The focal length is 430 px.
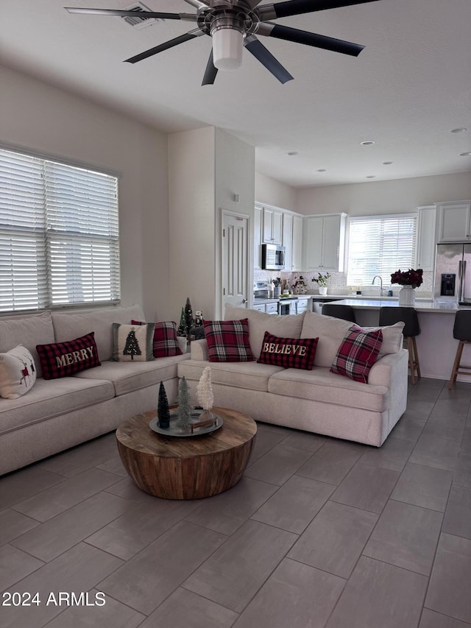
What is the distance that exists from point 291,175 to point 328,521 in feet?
21.9

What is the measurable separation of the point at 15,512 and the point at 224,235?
4018mm

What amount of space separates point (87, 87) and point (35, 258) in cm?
172

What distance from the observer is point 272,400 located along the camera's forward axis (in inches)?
145

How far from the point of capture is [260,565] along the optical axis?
76.5 inches

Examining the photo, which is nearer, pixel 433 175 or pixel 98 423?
pixel 98 423

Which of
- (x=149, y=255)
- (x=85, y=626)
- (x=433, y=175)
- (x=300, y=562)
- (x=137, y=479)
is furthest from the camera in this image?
(x=433, y=175)

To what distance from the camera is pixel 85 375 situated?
12.0 feet

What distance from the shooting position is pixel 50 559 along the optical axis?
1.97 m

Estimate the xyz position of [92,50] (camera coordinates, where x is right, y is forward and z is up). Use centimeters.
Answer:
(-114, 340, 209)

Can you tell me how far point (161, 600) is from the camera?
173cm

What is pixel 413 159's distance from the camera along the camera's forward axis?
6633mm

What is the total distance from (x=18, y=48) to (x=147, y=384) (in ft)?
9.62

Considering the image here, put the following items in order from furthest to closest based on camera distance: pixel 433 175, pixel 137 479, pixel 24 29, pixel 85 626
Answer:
1. pixel 433 175
2. pixel 24 29
3. pixel 137 479
4. pixel 85 626

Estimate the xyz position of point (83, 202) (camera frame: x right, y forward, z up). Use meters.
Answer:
(-1.60, 4.50, 1.17)

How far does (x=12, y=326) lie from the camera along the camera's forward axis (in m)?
3.51

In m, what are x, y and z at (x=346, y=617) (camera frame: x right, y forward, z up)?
(0.43, 1.65, -1.17)

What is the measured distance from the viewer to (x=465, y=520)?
231 centimetres

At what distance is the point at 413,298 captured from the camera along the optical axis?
5.36 meters

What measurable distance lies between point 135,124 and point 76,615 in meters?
4.88

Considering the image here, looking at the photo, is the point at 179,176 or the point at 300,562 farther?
the point at 179,176

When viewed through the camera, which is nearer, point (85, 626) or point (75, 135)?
point (85, 626)

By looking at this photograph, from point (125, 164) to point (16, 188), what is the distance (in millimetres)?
1451
